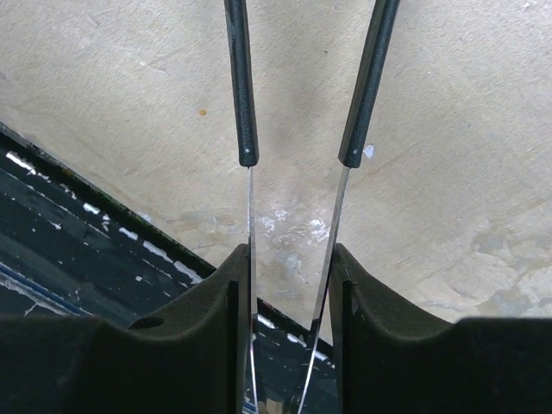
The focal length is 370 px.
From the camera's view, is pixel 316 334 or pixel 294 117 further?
pixel 316 334

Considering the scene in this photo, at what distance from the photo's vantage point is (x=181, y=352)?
47 mm

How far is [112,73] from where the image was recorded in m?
0.158

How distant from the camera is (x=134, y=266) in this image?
0.195 metres

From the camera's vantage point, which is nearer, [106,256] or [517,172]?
[517,172]

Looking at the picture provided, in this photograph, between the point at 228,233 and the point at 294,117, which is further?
the point at 228,233

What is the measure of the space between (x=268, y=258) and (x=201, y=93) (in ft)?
0.282

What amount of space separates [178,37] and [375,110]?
86mm

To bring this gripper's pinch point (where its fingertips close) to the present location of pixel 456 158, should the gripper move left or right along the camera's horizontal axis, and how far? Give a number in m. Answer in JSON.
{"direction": "right", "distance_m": 0.076}

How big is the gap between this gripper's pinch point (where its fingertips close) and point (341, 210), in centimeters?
4.2

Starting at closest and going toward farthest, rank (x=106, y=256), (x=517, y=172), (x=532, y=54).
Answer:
1. (x=532, y=54)
2. (x=517, y=172)
3. (x=106, y=256)

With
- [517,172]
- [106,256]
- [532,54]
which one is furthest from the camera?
[106,256]

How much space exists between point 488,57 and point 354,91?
0.056m

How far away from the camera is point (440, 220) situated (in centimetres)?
17.8

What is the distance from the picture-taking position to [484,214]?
176 mm

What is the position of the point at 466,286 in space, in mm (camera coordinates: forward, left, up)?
(194, -102, -43)

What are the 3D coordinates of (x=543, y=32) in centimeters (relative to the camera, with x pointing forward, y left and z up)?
(14.1, -10.6, 6.9)

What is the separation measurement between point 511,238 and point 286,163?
0.391 feet

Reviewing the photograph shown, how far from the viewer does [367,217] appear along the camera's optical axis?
0.590 ft

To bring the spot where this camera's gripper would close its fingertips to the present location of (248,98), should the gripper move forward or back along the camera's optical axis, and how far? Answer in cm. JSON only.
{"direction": "back", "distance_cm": 2.0}

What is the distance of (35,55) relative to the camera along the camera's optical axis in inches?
6.16

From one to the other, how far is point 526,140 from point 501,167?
15 millimetres

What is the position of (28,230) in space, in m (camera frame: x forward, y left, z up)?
(0.188, 0.122, -0.012)

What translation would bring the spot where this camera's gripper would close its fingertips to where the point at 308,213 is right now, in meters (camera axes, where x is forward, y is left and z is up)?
(0.031, -0.010, 0.015)

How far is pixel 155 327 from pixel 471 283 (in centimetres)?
17.7

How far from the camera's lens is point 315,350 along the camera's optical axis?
21.5cm

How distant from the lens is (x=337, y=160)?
169mm
